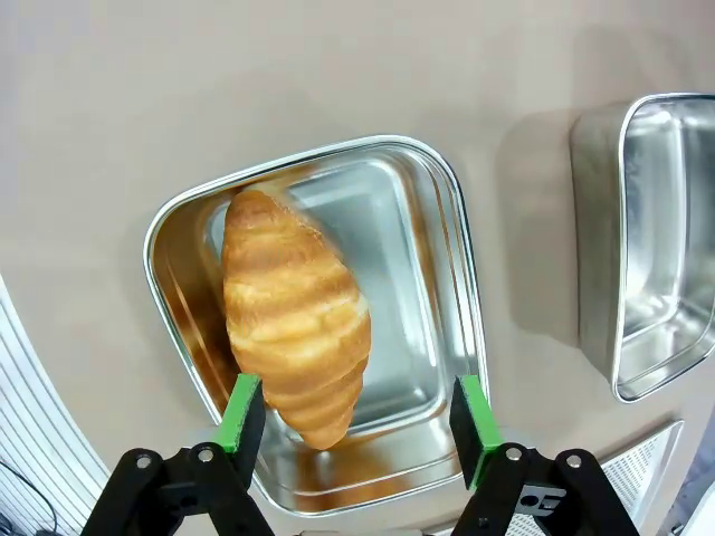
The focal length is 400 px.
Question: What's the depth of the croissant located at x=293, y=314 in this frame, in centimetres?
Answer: about 17.3 centimetres

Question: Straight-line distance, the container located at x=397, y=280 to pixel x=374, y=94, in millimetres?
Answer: about 98 millimetres

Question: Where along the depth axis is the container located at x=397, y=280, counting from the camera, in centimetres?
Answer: about 21.7 centimetres

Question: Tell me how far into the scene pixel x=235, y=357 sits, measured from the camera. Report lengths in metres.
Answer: about 0.187 metres

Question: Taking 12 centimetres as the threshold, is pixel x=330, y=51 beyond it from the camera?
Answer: yep

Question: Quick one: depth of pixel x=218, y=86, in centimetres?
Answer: about 17.6 centimetres

